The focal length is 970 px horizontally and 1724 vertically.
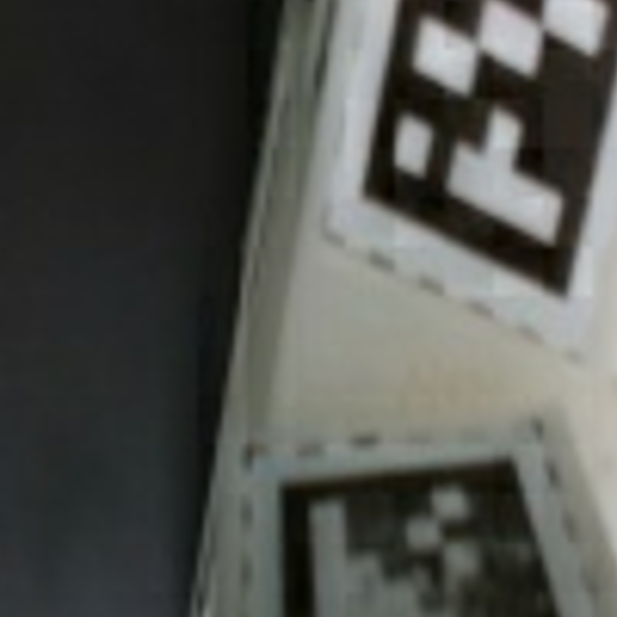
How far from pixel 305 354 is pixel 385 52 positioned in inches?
0.83

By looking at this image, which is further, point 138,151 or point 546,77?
point 138,151

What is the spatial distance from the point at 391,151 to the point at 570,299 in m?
0.02

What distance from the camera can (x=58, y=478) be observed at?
0.19m

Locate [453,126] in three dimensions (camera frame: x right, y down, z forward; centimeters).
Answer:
(1.6, -1.1, 10.6)

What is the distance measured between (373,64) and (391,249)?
0.039 ft

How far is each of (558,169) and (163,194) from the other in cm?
9.5

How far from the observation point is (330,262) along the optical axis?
0.11m

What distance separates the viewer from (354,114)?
0.10 meters

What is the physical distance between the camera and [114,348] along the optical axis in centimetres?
19.0

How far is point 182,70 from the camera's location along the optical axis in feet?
0.59

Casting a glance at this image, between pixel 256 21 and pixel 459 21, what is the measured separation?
80 millimetres

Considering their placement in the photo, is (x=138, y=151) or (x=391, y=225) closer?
(x=391, y=225)

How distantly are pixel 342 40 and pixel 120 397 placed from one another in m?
0.10

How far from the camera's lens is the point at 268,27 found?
17.9 centimetres

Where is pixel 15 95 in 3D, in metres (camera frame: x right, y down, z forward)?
(-0.053, -0.022, 0.181)

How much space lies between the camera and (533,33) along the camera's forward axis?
10.4cm

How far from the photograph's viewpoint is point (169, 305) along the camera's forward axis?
0.618ft

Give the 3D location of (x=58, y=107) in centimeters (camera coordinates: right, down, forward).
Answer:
(-4.6, -2.1, 18.1)

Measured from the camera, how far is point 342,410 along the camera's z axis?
4.38 inches
